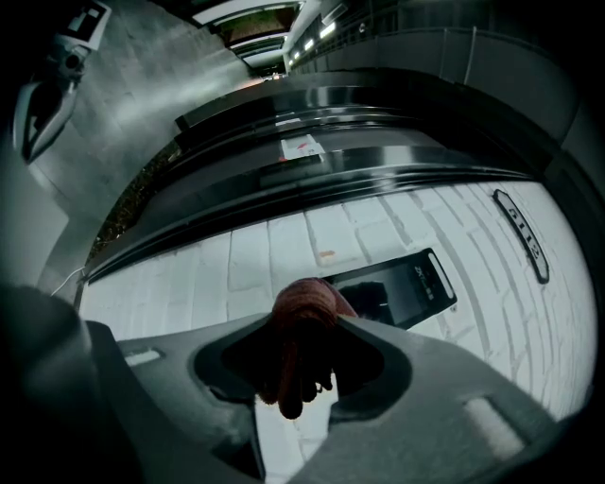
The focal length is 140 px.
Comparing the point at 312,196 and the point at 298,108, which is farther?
the point at 298,108

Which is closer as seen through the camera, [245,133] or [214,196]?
[214,196]

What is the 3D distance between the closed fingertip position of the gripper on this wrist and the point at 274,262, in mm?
88

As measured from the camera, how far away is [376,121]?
0.819m

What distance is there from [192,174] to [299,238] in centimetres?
118.3

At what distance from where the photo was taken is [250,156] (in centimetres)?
80.4

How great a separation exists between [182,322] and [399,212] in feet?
1.210

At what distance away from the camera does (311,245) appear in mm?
191

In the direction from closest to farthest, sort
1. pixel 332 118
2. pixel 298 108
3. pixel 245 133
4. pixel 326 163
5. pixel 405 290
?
pixel 405 290
pixel 326 163
pixel 332 118
pixel 245 133
pixel 298 108

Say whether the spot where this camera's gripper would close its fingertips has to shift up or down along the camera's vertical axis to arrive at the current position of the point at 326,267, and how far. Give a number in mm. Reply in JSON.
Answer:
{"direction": "up", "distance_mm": 21}

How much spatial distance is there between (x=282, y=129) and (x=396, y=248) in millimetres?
1051

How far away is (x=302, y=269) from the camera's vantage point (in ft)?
0.575

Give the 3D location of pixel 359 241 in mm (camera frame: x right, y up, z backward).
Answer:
(76, -1, -183)

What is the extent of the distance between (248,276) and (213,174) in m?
0.912

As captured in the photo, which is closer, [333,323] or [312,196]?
[333,323]

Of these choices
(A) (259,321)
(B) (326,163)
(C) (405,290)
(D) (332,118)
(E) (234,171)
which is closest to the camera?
(A) (259,321)

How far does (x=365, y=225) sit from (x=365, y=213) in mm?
23

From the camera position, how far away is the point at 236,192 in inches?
8.40

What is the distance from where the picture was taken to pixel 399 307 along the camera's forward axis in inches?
4.48

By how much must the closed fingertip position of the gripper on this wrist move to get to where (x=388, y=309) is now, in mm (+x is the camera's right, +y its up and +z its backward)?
(87, -12, -9)

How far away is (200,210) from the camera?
20.9 centimetres

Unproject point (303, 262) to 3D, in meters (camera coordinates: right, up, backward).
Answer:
(0.001, -0.028, -0.180)

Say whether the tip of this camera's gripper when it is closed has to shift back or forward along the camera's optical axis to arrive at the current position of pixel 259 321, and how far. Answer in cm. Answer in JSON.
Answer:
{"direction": "back", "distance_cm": 2.0}

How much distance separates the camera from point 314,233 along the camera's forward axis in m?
0.200

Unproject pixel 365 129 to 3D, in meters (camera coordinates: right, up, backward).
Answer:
(0.447, 0.796, -0.827)

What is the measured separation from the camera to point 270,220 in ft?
0.730

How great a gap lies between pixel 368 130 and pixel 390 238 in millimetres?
1057
